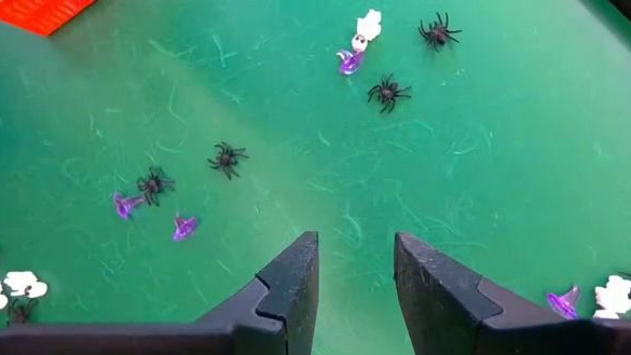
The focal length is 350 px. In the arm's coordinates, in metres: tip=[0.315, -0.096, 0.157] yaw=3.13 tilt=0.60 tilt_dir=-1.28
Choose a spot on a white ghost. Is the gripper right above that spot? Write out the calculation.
White ghost: at (366, 25)
Spot straight below the gripper: (388, 260)
Error right in the image: about -0.011 m
Error up in the image: about 0.190 m
Image right, in the arm's axes = (cos(yaw), sin(yaw)) = (cos(3.13), sin(3.13)) = (-1.000, 0.012)
Image up, in the arm's axes = (-sin(yaw), cos(yaw)) = (-0.012, -1.000)
Move = error right * image right + error up * image up = -0.011 * (-1.000, 0.012) + 0.190 * (-0.012, -1.000) = (0.009, -0.190) m
Target = tip + move = (0.315, -0.096) + (0.009, -0.190) = (0.324, -0.286) m
Distance to move = sqrt(0.009^2 + (-0.190)^2) = 0.190 m
Lined up (within 0.02 m)? 0.190 >= 0.02, so no
